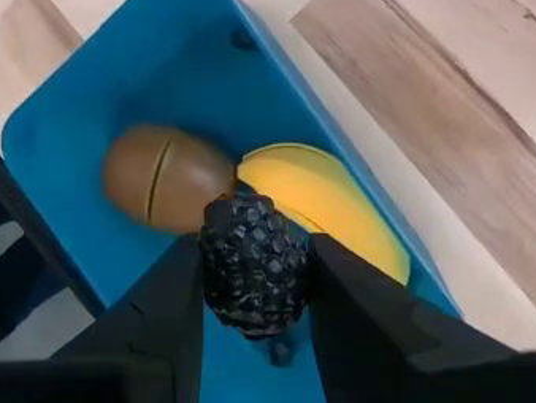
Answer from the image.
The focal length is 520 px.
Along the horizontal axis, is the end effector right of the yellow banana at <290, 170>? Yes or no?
No
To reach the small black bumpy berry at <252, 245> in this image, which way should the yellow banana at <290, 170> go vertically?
Down
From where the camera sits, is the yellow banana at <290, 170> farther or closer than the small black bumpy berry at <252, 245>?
Farther
